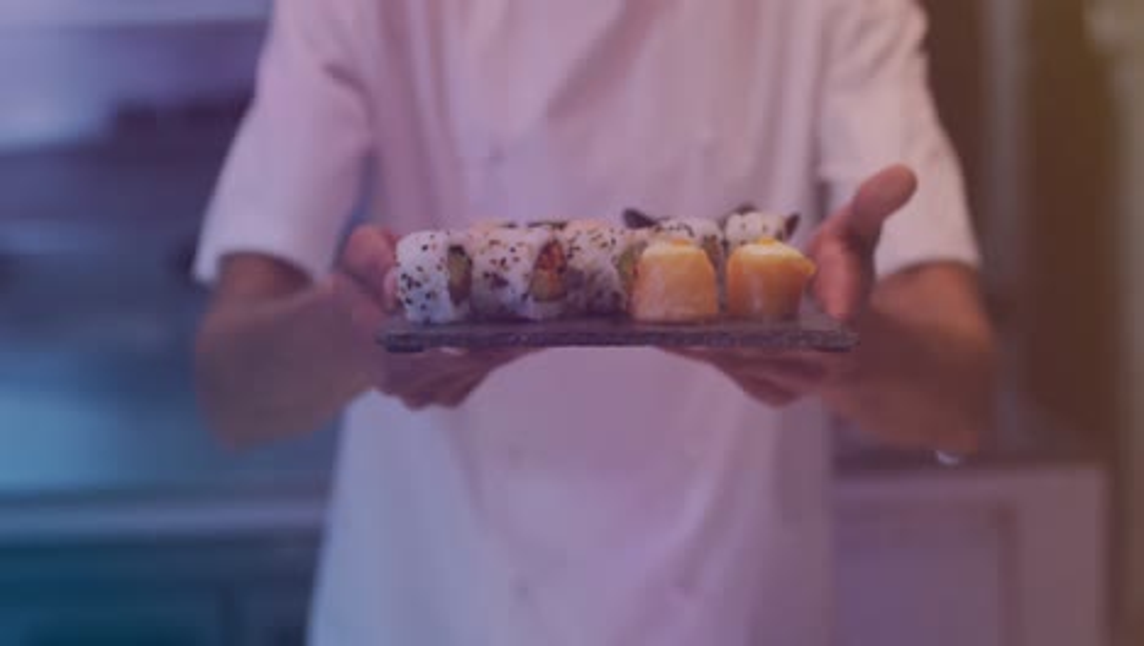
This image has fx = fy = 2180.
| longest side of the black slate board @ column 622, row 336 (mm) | 220 |
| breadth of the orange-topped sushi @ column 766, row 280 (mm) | 37 |
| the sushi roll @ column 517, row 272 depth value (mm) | 1040 |
